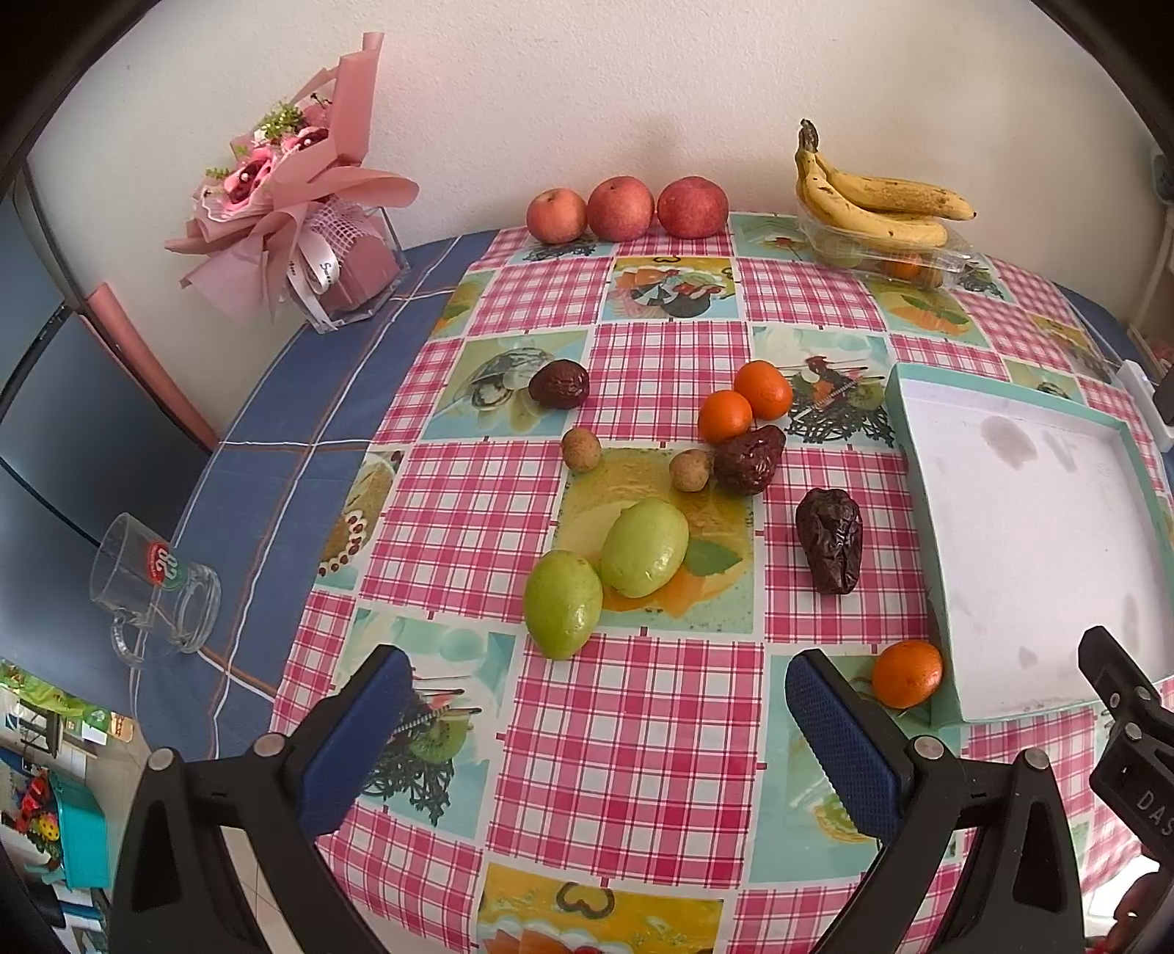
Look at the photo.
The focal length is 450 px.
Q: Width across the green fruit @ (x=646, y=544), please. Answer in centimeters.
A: Approximately 3.7 cm
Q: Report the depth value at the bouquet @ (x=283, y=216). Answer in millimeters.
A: Approximately 265 mm
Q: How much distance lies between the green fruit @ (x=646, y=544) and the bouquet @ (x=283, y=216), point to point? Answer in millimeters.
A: Approximately 419 mm
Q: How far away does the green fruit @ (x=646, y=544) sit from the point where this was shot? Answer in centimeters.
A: Approximately 21.3 cm
